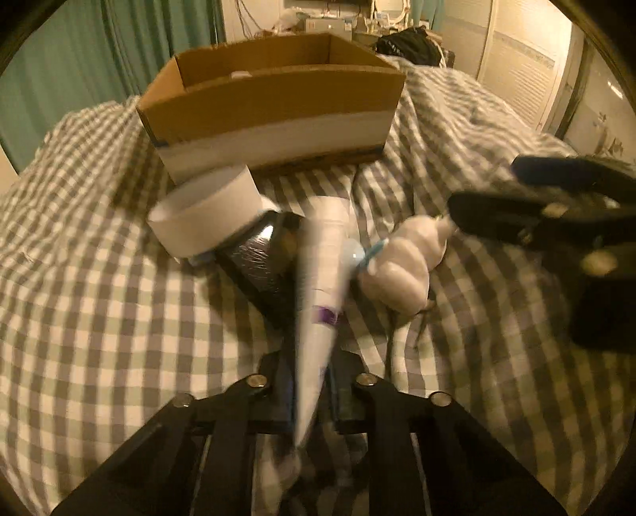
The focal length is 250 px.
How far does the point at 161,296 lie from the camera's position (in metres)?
0.130

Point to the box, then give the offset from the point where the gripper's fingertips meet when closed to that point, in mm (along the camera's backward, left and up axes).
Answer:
(274, 99), offset (-15, 25, 161)

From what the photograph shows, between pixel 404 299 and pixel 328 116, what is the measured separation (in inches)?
6.16

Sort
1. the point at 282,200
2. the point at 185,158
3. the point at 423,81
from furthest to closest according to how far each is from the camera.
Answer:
the point at 423,81 → the point at 282,200 → the point at 185,158

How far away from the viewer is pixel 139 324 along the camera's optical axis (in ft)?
0.372

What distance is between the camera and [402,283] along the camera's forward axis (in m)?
0.122

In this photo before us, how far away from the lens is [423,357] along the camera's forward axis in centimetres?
12.0

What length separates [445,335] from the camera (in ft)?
0.385

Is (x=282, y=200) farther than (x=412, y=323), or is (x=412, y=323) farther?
(x=282, y=200)

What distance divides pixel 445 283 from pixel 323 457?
119 mm

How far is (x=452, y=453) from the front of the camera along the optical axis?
0.140ft

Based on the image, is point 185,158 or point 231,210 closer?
point 231,210

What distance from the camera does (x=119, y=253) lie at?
5.18 inches

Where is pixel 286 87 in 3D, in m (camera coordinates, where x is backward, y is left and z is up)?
(-0.139, 0.016, 0.133)

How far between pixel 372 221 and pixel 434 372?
13.7 centimetres

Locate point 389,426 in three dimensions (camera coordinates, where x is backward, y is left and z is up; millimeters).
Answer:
(-56, -23, -43)

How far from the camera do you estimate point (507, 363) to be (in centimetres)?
7.8

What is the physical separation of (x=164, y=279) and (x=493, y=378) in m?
0.195
